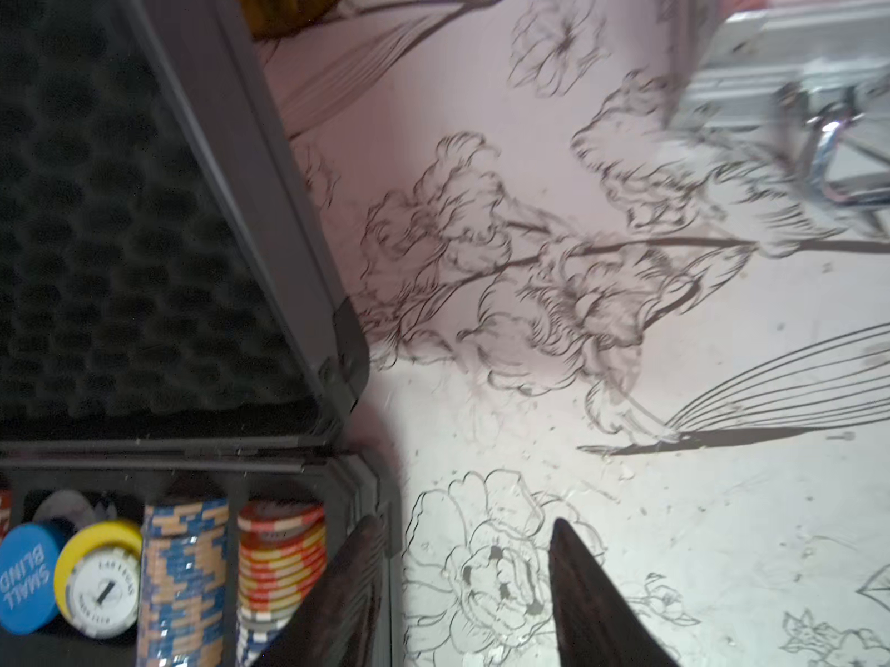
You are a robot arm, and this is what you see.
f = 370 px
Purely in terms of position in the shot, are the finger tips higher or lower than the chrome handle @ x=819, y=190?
lower
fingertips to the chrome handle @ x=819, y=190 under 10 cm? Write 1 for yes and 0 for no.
0
